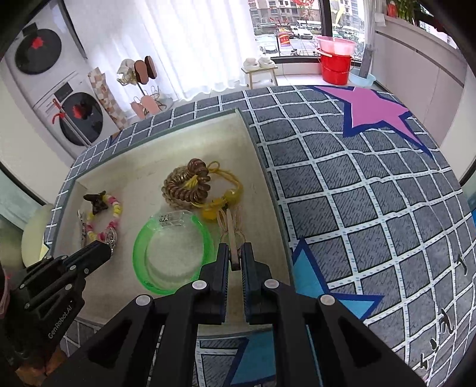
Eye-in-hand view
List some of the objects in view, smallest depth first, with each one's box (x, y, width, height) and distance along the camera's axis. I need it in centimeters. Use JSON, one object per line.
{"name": "yellow hair tie", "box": [183, 161, 60, 59], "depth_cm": 15.8}
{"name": "brown spiral hair tie", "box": [162, 158, 49, 51], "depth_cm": 16.8}
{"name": "colorful beaded bracelet", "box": [86, 193, 36, 49], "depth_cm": 19.8}
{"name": "white rectangular tray", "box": [54, 110, 235, 226], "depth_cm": 21.6}
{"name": "red bucket", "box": [320, 52, 33, 33], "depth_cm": 107.1}

